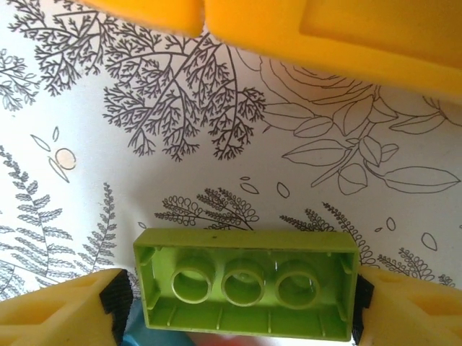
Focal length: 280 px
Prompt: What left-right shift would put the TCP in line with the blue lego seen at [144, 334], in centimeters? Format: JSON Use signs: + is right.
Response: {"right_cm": -3.2}

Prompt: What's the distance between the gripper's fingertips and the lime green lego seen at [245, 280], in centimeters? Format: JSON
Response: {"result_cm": 0.5}

